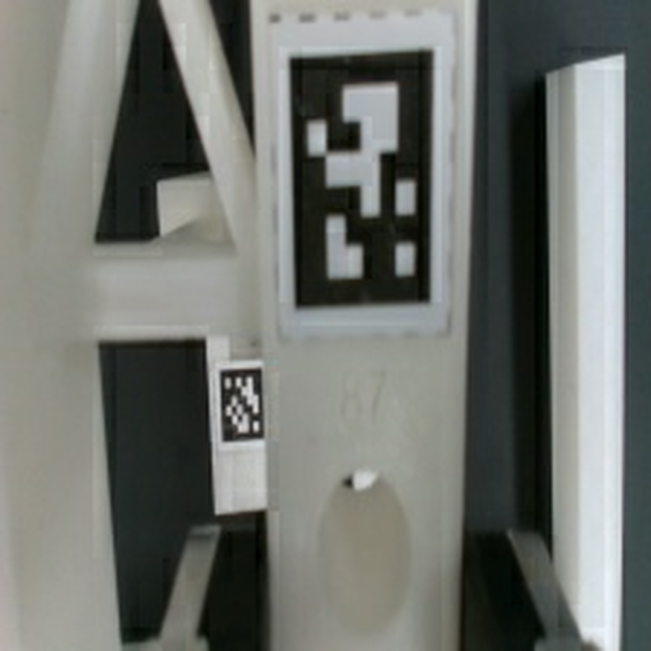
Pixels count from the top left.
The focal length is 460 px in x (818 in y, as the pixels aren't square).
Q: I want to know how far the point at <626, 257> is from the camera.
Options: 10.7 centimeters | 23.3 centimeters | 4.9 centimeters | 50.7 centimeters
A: 23.3 centimeters
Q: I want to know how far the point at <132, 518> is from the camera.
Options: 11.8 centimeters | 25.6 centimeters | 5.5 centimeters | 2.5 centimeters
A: 25.6 centimeters
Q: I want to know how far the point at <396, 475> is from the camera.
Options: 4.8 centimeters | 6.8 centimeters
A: 6.8 centimeters
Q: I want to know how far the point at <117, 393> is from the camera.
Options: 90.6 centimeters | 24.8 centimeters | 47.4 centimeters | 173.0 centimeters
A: 24.8 centimeters
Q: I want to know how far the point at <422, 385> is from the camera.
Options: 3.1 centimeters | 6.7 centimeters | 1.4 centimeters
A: 6.7 centimeters
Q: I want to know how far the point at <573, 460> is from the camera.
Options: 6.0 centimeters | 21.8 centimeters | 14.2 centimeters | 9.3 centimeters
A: 21.8 centimeters
